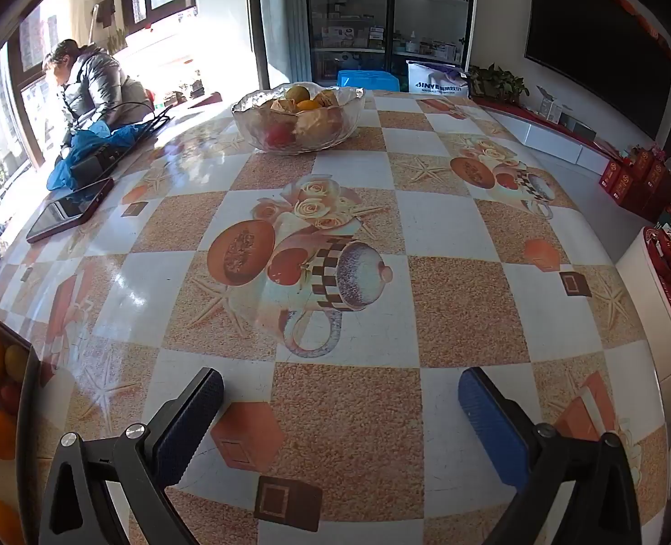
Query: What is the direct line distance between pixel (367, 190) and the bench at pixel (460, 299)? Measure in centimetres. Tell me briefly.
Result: The distance of pixel (367, 190) from the bench at pixel (460, 299) is about 10.3 centimetres.
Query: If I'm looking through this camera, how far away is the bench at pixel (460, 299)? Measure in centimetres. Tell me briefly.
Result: The bench at pixel (460, 299) lies at roughly 13.4 centimetres from the camera.
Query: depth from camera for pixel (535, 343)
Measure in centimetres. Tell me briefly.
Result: The camera sees pixel (535, 343) at a depth of 11.5 centimetres.
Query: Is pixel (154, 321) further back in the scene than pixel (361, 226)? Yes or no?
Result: no
